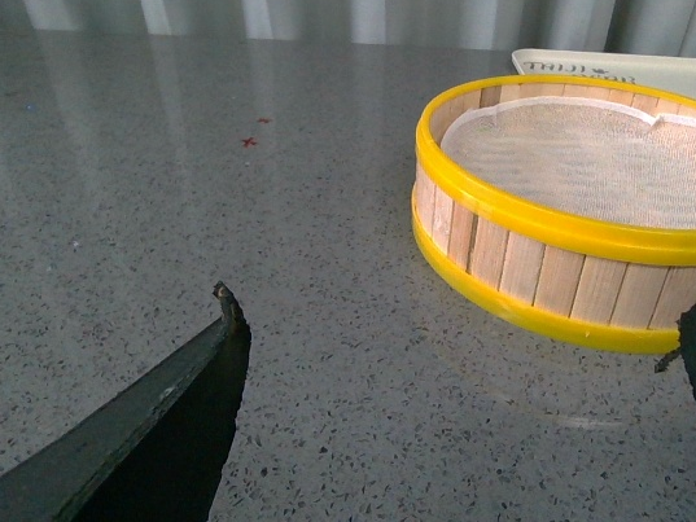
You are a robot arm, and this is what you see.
Prompt: How much approach distance remains between the fingertips and the wooden steamer basket located at column 568, row 276?
A: 160 mm
B: 67 mm
C: 104 mm
D: 247 mm
Response: C

Prompt: Give the lateral move that would center the gripper on the wooden steamer basket located at column 568, row 276.
A: left by 58 mm
B: right by 58 mm
Response: B

